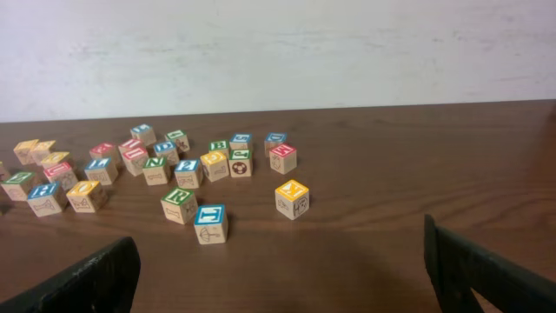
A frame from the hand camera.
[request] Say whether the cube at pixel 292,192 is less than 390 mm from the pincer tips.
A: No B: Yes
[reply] B
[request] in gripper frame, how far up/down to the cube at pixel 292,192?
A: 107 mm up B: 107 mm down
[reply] B
